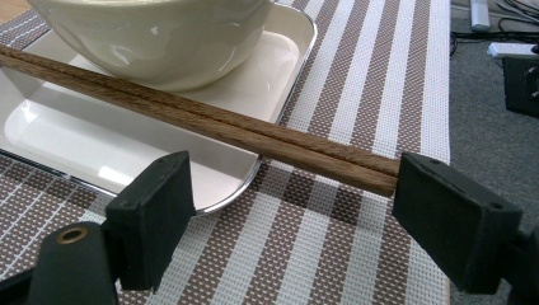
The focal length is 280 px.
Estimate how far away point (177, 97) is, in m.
0.13
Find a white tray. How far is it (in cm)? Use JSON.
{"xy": [88, 140], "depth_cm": 14.1}
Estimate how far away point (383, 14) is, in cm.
20.9
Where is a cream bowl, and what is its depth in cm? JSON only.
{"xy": [169, 45], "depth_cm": 10.7}
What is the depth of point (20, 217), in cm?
12.0
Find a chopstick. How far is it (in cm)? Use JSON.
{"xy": [343, 162], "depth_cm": 9.6}
